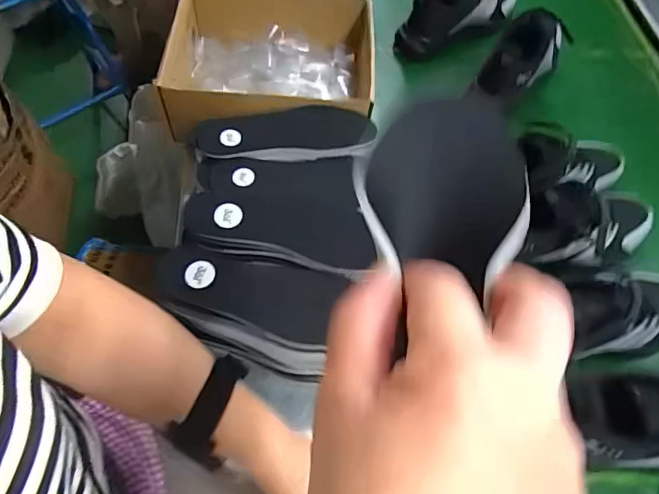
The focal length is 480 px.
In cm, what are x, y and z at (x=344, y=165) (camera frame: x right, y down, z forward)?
(1.6, -9.2, 53.6)

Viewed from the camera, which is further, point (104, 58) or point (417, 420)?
point (104, 58)

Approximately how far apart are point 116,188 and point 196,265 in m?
0.81

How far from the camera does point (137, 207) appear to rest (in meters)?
1.17

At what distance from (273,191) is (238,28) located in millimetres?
361

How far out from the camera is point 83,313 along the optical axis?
32.5 centimetres

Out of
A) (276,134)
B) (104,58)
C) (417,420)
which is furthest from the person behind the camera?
(104,58)

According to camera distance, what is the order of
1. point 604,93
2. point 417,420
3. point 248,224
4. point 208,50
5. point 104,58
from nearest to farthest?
point 417,420
point 248,224
point 208,50
point 604,93
point 104,58

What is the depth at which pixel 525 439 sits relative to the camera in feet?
0.42

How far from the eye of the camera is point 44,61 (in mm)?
1572

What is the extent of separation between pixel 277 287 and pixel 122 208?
32.40 inches

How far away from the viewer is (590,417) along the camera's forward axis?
42.4 centimetres

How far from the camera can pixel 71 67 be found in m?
1.56

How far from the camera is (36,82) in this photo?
5.278 feet

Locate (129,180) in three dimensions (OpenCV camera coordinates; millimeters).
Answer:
(-474, -159, 1113)

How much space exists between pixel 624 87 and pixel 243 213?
0.67m

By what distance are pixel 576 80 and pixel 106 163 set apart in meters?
1.01

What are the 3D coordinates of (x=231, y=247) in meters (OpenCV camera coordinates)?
(-0.098, 0.000, 0.472)

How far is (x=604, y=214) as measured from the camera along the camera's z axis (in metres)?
0.55

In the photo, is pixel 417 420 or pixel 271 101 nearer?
pixel 417 420

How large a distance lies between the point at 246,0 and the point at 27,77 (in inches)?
52.58

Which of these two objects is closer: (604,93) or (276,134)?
(276,134)

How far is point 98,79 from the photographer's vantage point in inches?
60.91
